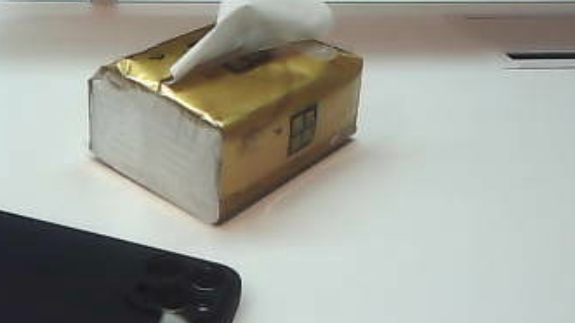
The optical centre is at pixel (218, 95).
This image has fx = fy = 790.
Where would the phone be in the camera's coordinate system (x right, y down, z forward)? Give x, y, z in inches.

-3.1, 3.3, 13.5

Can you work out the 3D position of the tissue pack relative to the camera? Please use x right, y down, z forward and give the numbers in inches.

0.2, 0.5, 15.3

